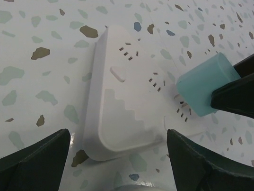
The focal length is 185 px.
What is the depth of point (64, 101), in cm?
17.5
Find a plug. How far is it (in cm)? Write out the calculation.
Location: (207, 85)
Opposite edges: (186, 102), (233, 68)
Apparent span = sqrt((233 - 186)^2 + (102 - 68)^2) = 58 px
True span ≈ 4.7 cm
Distance from the camera = focal length * true span / apparent span = 185 * 4.7 / 58 = 15.0 cm
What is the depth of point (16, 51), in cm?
17.0
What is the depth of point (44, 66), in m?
0.177
